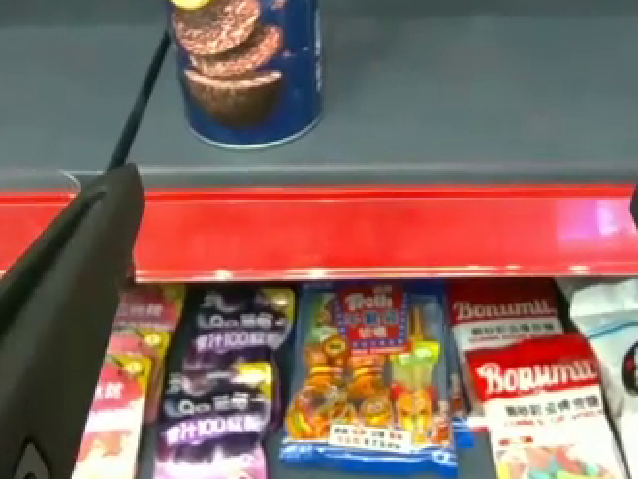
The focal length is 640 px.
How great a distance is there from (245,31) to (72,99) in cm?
11.8

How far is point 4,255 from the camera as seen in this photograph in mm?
280

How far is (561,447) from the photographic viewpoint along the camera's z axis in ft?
1.881

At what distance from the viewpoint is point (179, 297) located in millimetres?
704

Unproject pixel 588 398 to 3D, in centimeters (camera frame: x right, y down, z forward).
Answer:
(24.9, 14.7, 58.1)

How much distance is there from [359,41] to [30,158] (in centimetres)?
17.6

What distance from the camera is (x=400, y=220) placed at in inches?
10.35

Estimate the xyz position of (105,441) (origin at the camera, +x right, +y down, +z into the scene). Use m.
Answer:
(-0.197, 0.187, 0.601)

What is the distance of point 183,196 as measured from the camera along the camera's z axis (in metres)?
0.263

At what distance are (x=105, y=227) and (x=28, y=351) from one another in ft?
0.104

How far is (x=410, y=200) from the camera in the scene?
0.260m

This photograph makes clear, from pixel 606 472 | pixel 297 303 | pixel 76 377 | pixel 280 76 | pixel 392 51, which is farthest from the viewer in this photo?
pixel 297 303

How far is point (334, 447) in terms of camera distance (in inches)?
22.66

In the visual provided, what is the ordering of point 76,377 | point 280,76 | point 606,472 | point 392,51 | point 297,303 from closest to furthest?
point 76,377 < point 280,76 < point 392,51 < point 606,472 < point 297,303

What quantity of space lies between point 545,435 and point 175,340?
0.380 m

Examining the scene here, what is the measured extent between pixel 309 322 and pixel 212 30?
44.9 centimetres

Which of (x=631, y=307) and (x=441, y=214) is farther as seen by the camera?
(x=631, y=307)

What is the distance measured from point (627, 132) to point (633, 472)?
415 millimetres

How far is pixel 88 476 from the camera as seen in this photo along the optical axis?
58.7cm

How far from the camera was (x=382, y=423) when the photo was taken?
0.585 metres

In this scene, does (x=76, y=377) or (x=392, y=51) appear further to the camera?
(x=392, y=51)

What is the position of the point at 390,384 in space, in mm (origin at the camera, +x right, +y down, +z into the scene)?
(69, 140, 611)

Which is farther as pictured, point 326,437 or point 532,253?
point 326,437
